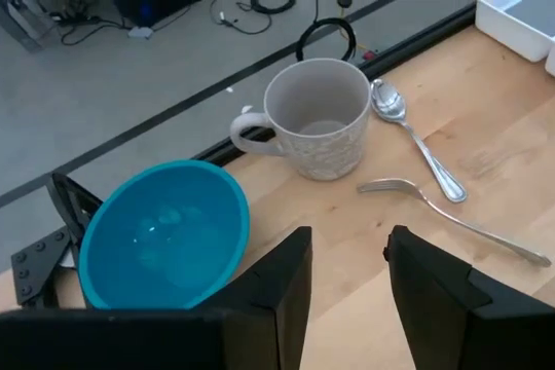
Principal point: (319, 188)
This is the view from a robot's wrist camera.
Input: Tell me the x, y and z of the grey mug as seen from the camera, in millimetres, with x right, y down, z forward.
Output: (-3, -91, 380)
